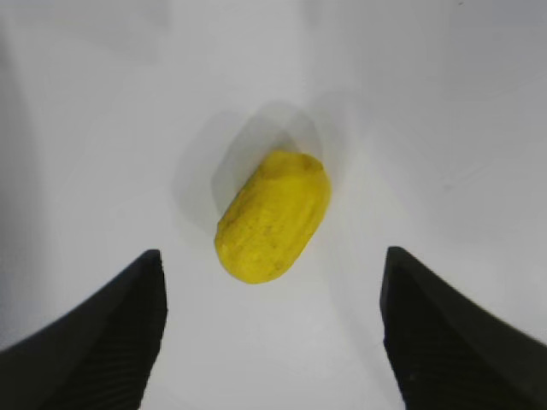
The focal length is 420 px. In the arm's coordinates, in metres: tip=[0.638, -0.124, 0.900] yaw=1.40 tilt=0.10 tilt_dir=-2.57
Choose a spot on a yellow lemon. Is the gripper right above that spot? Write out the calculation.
Yellow lemon: pixel (272, 218)
Going straight down, the gripper lands at: (279, 188)
Offset right in the picture ~ -0.003 m
Offset up in the picture ~ -0.013 m
Picture right, in the arm's axes = (cos(yaw), sin(yaw)) = (cos(1.40), sin(1.40)) = (0.170, 0.985)
Picture up, in the arm's axes = (-sin(yaw), cos(yaw)) = (-0.985, 0.170)
Move = offset right * picture right + offset up * picture up = -0.003 * (0.170, 0.985) + (-0.013) * (-0.985, 0.170) = (0.012, -0.005) m
Goal = tip + move = (0.638, -0.124) + (0.012, -0.005) = (0.650, -0.129) m
Distance to move = sqrt(0.012**2 + (-0.005)**2) = 0.013 m
Lined up (within 0.02 m)? 0.013 < 0.02, so yes
